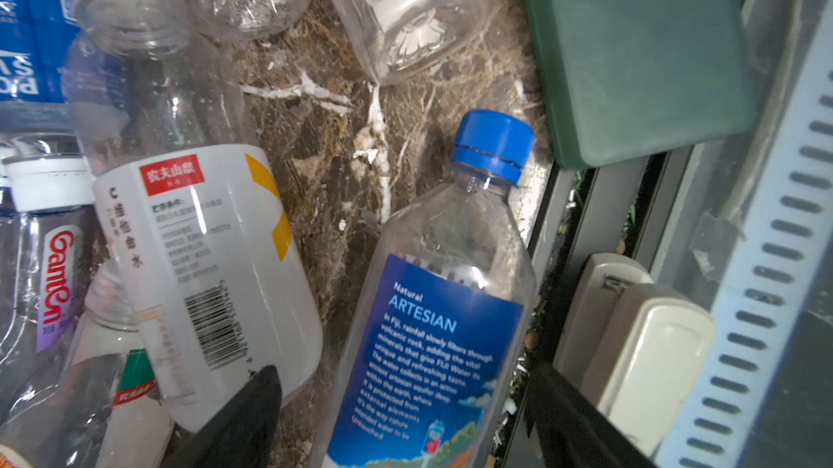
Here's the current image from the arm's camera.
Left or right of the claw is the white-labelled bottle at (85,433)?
Left
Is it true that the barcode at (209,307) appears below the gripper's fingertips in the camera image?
No
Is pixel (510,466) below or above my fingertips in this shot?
Below
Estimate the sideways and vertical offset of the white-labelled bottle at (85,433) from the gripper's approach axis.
Left 14.7 cm, down 6.6 cm
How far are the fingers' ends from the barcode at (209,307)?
Around 7.4 cm
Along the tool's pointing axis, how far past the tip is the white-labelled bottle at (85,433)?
Around 2.4 cm
